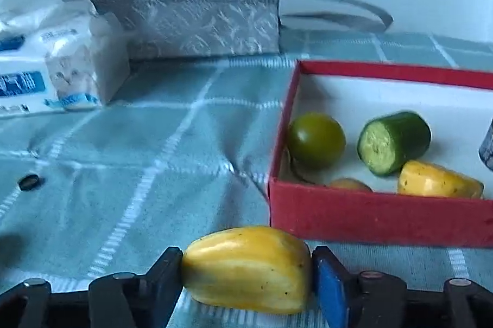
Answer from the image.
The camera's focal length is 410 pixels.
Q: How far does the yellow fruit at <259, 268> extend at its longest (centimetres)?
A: 4.6
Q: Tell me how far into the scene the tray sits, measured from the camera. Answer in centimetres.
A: 32.3
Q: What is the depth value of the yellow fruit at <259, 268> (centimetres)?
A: 13.4
